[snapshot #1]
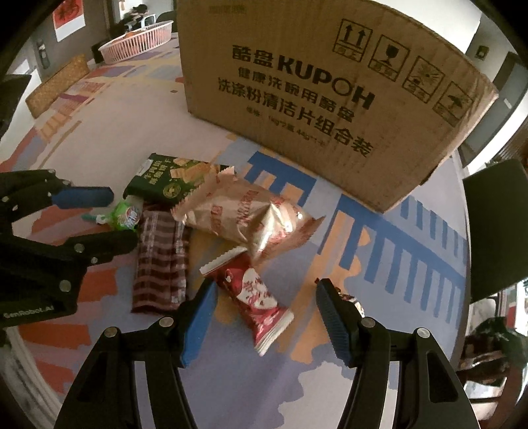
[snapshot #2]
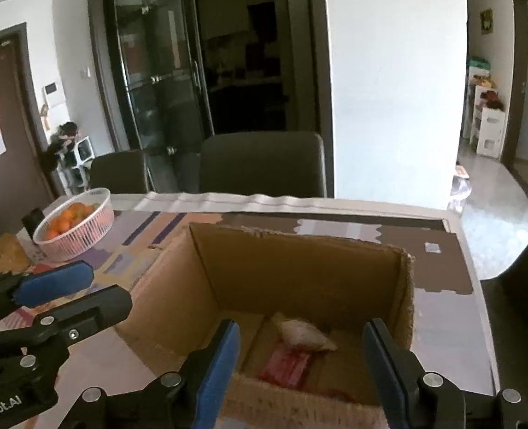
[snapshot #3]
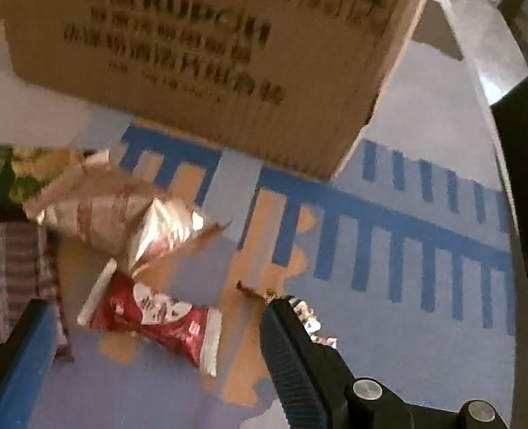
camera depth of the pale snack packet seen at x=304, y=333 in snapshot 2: 289 mm
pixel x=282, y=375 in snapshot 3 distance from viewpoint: 99 mm
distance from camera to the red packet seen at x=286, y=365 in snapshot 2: 287 mm
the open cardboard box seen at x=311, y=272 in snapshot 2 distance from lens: 279 mm
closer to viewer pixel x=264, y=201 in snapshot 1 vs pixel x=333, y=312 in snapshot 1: pixel x=333, y=312 in snapshot 1
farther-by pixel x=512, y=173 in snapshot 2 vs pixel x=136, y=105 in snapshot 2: 426 mm
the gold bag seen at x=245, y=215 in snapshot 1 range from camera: 109 mm
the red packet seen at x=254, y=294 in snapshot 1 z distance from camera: 112 mm
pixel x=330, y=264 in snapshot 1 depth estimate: 145 mm
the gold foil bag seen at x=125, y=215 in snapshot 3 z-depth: 175 mm
